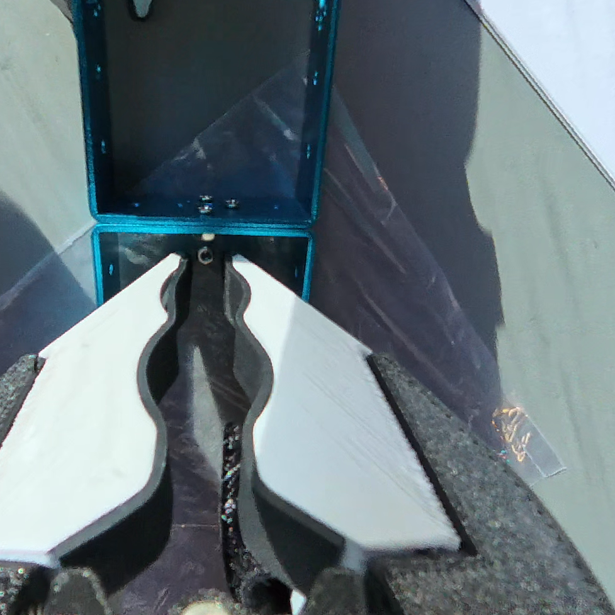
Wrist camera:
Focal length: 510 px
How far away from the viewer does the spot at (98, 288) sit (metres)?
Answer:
0.126 m
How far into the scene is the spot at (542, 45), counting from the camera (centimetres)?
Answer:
14.6 cm
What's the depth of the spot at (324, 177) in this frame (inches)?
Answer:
5.8 in
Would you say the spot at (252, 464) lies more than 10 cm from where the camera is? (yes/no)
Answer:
No
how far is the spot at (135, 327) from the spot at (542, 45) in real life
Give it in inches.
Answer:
5.0 in
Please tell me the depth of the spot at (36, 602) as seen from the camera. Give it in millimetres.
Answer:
55 mm
